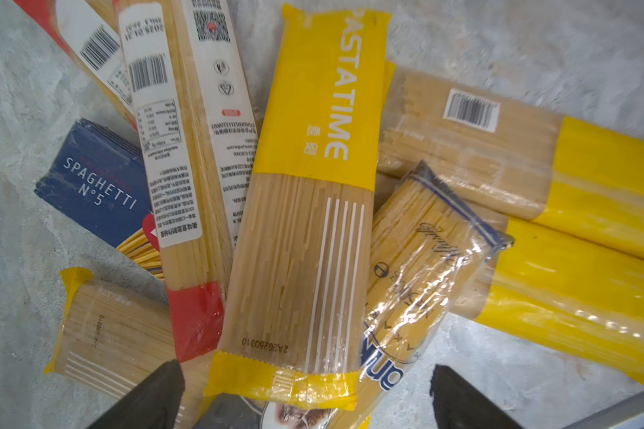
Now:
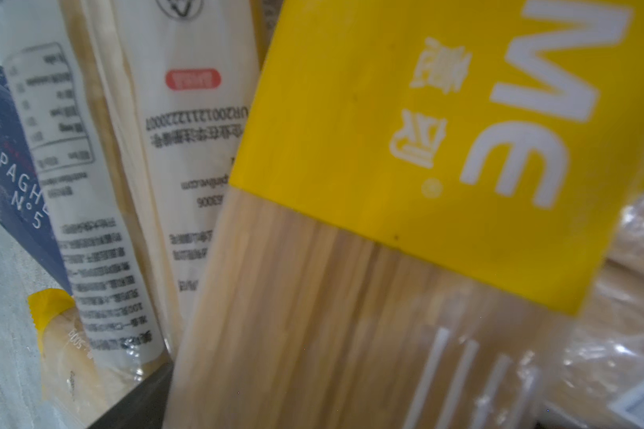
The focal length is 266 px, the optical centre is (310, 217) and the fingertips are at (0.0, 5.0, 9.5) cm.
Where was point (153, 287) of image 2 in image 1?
[204, 195]
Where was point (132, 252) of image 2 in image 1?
[192, 181]
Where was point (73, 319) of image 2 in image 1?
[95, 283]
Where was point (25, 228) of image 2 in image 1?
[86, 206]
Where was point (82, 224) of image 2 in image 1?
[172, 169]
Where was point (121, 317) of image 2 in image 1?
[185, 213]
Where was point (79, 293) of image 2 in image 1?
[163, 204]
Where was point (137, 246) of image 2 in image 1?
[200, 176]
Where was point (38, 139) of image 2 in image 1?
[156, 134]
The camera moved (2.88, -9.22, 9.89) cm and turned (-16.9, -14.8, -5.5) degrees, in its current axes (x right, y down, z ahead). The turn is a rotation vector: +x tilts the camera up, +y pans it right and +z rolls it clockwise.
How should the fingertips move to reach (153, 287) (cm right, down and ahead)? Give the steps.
Match in image 1: (204, 195)
Lens distortion: small
Without the rotation = (204, 195) rotated by (16.9, 14.8, 5.5) degrees = (280, 108)
Parallax in y = 108 - 287 = -179 px
Pixels from centre = 108 - 217 = -109 px
Depth = (focal length · move down - pixels from centre · move ahead) / parallax = (266 · (-9.22) - (-109) · 9.89) / (-179) = (-2452.52 - (-1078.01)) / (-179) = -1374.51 / (-179) = 7.7 cm
Right of the camera = (x - centre x) · depth / focal length = (153 - 310) · 7.7 / 266 = -4.5 cm
Down from the camera = (y - centre y) · depth / focal length = (287 - 217) · 7.7 / 266 = 2.0 cm
From the fingertips = (right, down, depth) - fingertips = (-4.5, 2.0, 7.7) - (0.0, 5.0, 9.5) = (-4.5, -3.0, -1.8) cm
Would closing now pinch that exact spot? no
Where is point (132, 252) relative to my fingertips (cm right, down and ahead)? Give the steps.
Match in image 1: (192, 181)
Lens distortion: small
Without the rotation = (192, 181) rotated by (16.9, 14.8, 5.5) degrees = (269, 93)
Parallax in y = 93 - 252 = -159 px
Pixels from centre = 93 - 217 = -124 px
Depth = (focal length · move down - pixels from centre · move ahead) / parallax = (266 · (-9.22) - (-124) · 9.89) / (-159) = (-2452.52 - (-1226.36)) / (-159) = -1226.16 / (-159) = 7.7 cm
Right of the camera = (x - centre x) · depth / focal length = (132 - 310) · 7.7 / 266 = -5.2 cm
Down from the camera = (y - centre y) · depth / focal length = (252 - 217) · 7.7 / 266 = 1.0 cm
From the fingertips = (right, down, depth) - fingertips = (-5.2, 1.0, 7.7) - (0.0, 5.0, 9.5) = (-5.2, -4.0, -1.8) cm
Would closing now pinch that exact spot? no
